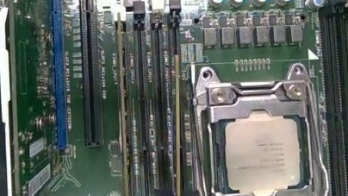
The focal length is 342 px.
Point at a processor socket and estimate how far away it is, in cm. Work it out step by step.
Location: (259, 151)
Edges: (196, 152), (322, 149)
Span in the image = √((322 − 196)² + (152 − 149)²) = 126 px
True span ≈ 7.6 cm
Depth = focal length × true span / span in the image = 342 × 7.6 / 126 = 20.6 cm
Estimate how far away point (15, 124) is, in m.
0.127
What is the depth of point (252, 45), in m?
0.205
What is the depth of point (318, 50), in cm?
20.8
